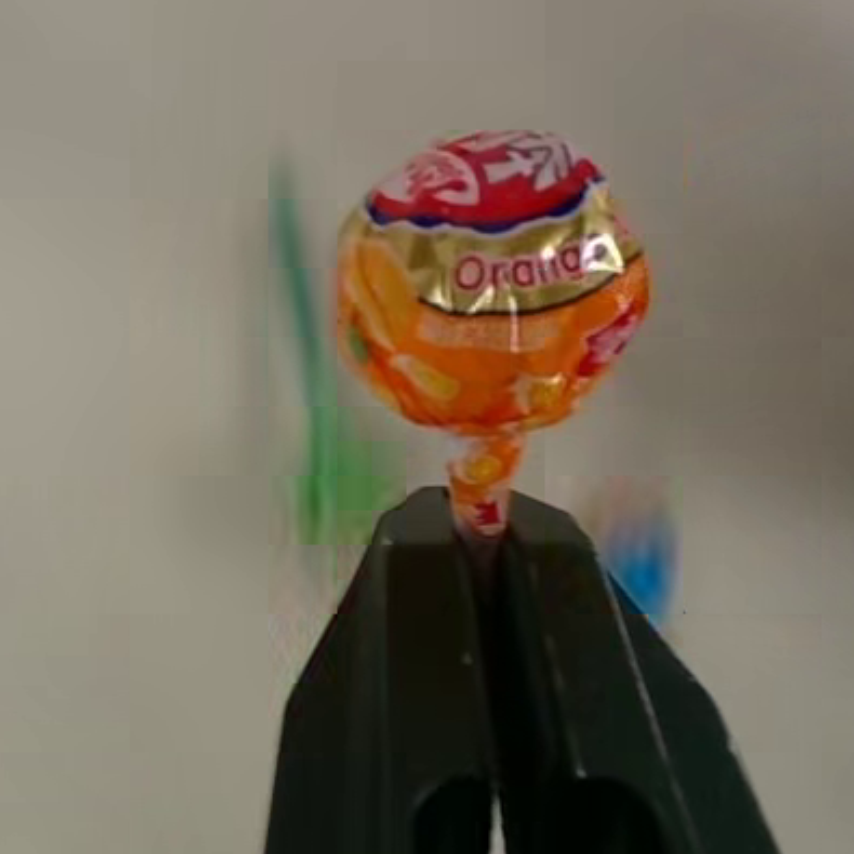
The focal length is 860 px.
How far should the jaws open to grab the orange lollipop (centimeters)? A rough figure will do. Just the number.
3

